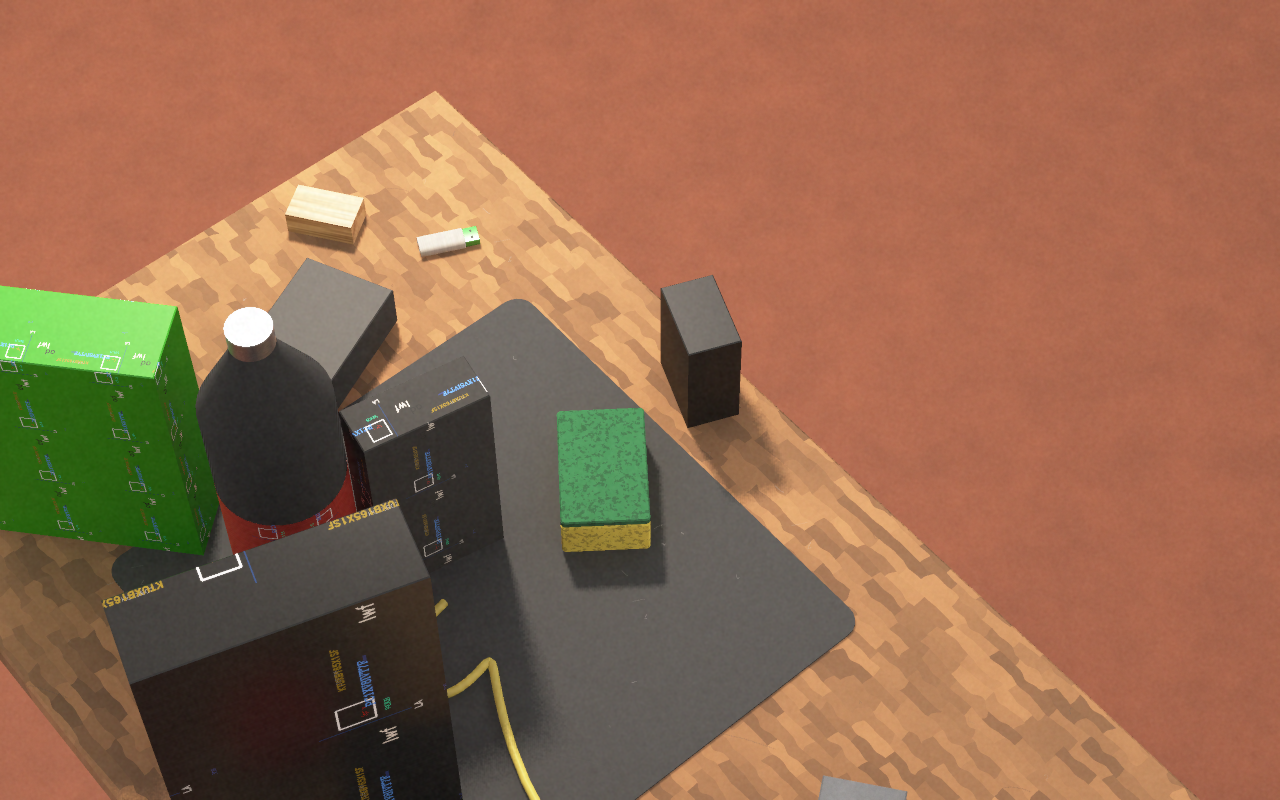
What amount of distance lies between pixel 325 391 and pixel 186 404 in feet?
0.538

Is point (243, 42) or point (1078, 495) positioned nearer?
point (1078, 495)

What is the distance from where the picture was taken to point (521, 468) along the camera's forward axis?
5.987 feet

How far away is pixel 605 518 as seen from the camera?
1.752m

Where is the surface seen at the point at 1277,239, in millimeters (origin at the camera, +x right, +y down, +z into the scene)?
(714, -180, 2781)

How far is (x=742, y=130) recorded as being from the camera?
288.1 centimetres

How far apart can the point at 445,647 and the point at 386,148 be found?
18.47 inches

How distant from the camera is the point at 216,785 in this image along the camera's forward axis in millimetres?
1515

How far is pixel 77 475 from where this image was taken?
1718 millimetres

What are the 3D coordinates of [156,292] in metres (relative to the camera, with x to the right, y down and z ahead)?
(-0.375, -0.083, 1.924)

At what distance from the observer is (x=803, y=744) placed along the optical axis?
169.3 centimetres

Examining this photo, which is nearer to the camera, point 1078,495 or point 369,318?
point 369,318

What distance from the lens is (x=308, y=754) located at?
1531 millimetres

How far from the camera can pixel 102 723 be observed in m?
1.707

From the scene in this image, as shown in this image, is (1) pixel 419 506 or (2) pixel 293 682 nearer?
(2) pixel 293 682

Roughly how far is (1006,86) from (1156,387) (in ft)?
1.488

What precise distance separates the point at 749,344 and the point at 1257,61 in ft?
2.424

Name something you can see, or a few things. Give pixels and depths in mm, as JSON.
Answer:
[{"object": "sponge", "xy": [603, 480], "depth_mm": 1770}, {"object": "box", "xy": [430, 460], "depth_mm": 1666}]
